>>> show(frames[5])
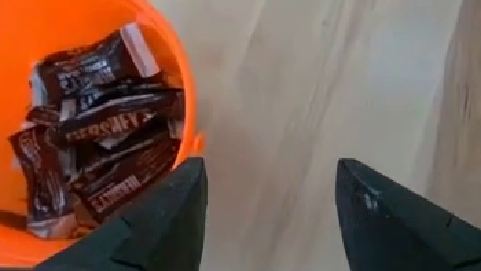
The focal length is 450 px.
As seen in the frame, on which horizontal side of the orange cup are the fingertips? Right.
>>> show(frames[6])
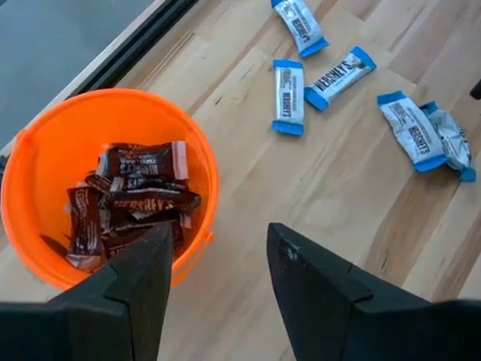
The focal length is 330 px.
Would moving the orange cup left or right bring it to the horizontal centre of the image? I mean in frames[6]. Right.
